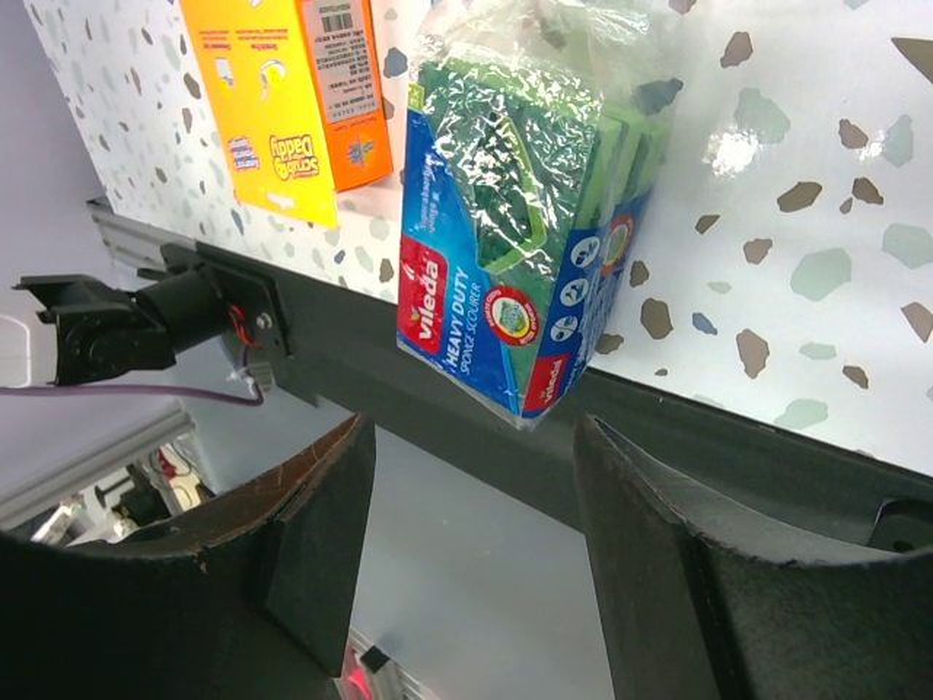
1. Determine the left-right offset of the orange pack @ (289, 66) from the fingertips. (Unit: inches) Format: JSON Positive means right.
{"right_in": -3.4}
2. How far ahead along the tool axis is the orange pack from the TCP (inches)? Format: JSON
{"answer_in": 7.4}
